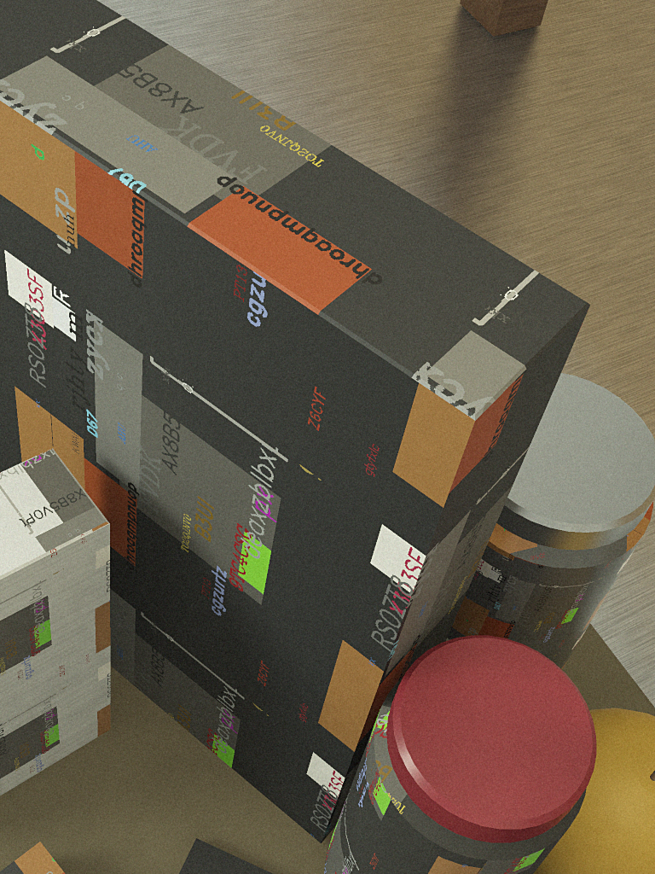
Between point (202, 690) and point (480, 843), the one lying at greater depth is point (202, 690).
In this image, the depth of the jar near (468, 766) is roughly 14.5 inches.
In the real scene, the jar near (468, 766) and point (60, 104) are separated by 8.8 inches, point to point.
